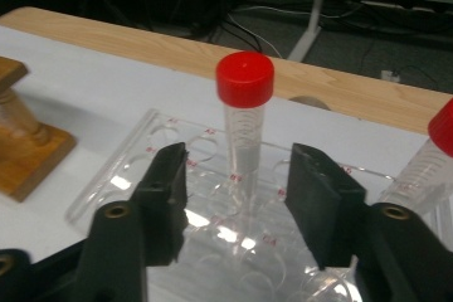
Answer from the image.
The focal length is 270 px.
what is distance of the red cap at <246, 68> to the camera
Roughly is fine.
9 cm.
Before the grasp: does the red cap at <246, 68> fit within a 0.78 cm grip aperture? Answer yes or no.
No.
